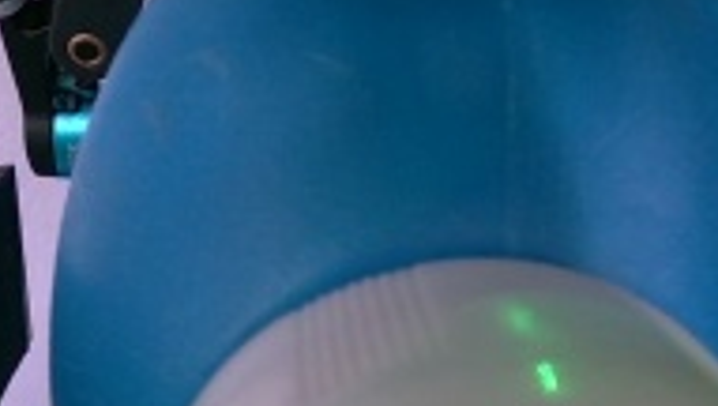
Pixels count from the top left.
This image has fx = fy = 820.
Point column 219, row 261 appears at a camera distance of 67 mm.
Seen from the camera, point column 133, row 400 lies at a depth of 70 mm.
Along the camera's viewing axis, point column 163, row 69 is 70 mm out.
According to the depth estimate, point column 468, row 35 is 66 mm from the camera.
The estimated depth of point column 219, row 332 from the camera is 67 mm.
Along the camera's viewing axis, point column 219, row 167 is 67 mm out.
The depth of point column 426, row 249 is 66 mm.
